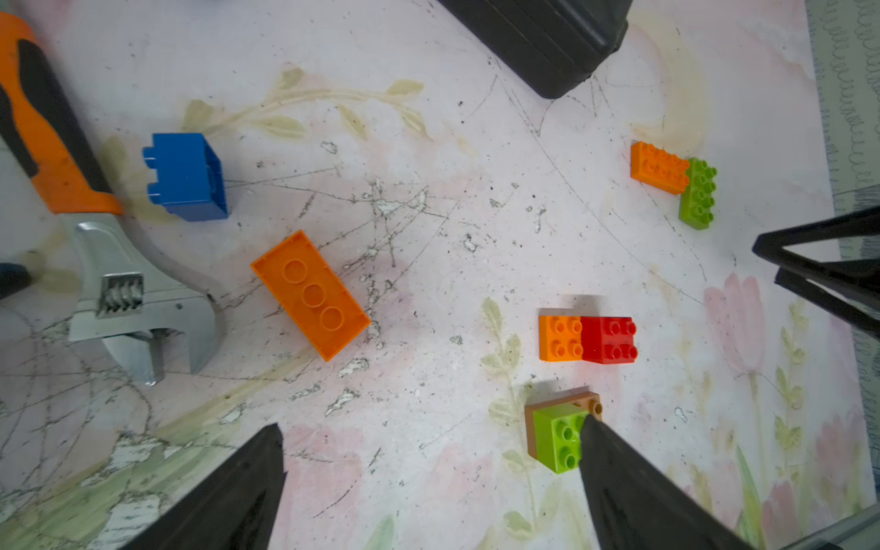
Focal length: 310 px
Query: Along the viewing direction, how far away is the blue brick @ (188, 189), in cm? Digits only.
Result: 14.0
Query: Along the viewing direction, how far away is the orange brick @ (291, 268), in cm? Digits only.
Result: 16.9
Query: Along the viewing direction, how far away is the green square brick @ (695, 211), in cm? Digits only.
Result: 30.0
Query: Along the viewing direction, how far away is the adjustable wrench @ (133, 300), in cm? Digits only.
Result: 14.5
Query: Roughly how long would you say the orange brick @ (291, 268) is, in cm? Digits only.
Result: 6.4
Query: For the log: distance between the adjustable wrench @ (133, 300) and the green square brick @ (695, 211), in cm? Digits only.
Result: 43.0
